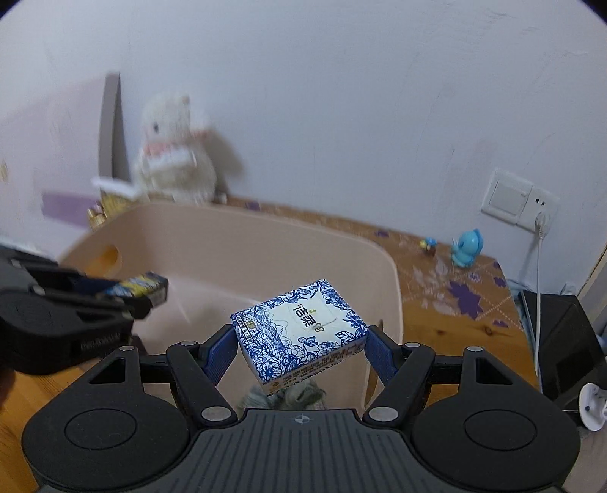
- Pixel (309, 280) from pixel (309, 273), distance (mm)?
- It comes to 9mm.
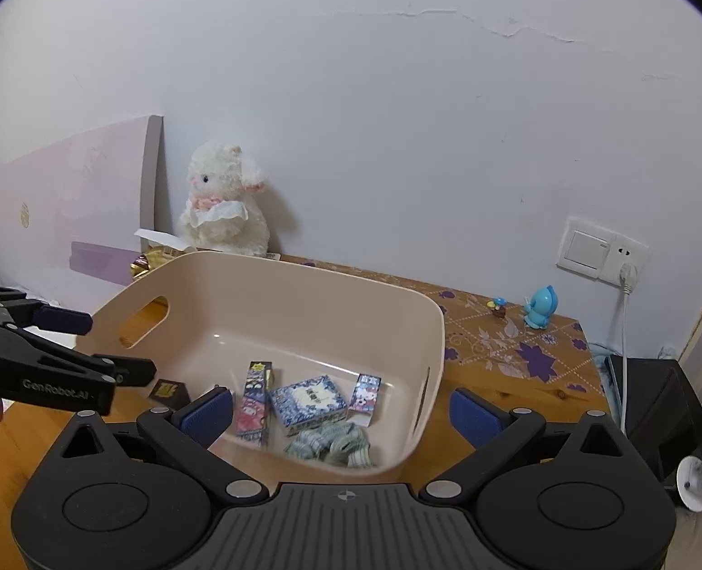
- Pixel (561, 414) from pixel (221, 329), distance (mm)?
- It comes to 434mm.
